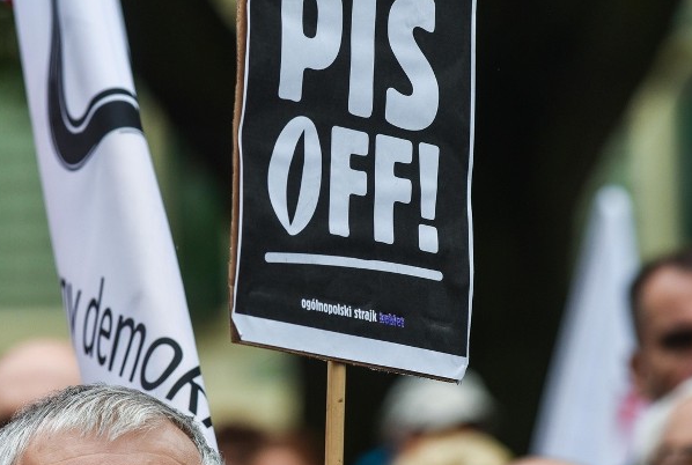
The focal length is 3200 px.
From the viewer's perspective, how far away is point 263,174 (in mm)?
4712

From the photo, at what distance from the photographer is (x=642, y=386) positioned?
872 cm

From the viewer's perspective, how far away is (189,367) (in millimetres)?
5305

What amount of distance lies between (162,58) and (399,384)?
1851 mm

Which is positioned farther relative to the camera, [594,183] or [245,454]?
[594,183]

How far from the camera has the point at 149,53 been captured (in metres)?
14.5

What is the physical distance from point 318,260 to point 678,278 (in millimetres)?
4014

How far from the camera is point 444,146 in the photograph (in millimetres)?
5035

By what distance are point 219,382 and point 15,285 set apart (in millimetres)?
2591

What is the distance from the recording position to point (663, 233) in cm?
3054

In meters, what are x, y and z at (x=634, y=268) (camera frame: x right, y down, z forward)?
(1.02, 0.13, 11.26)

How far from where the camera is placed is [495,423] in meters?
13.5

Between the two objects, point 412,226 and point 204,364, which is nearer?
point 412,226

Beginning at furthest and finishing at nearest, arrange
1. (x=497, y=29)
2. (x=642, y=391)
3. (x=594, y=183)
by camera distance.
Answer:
(x=594, y=183) > (x=497, y=29) > (x=642, y=391)

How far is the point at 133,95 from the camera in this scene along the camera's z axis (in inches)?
221

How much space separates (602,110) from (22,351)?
7.00m

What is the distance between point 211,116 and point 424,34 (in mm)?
9479

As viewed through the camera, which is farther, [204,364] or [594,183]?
[204,364]

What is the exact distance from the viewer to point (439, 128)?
5028 millimetres

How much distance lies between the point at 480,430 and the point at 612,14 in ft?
15.8

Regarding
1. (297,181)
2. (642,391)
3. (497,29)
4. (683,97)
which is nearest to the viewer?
(297,181)

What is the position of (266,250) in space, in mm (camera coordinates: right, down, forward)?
(-117, 26, 4703)

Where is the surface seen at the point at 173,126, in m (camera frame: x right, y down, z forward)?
(-0.80, -0.49, 14.75)
